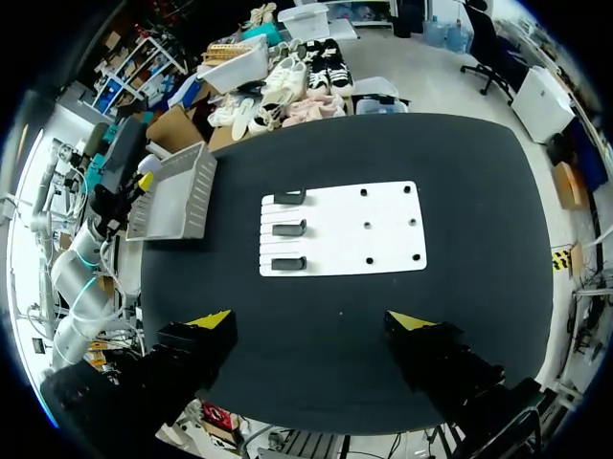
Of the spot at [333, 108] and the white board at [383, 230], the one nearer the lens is the white board at [383, 230].
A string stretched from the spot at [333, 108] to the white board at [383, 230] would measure 53.1 centimeters.
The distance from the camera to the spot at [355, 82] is 128.7 centimeters.
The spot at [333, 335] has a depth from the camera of 32.4 centimeters.
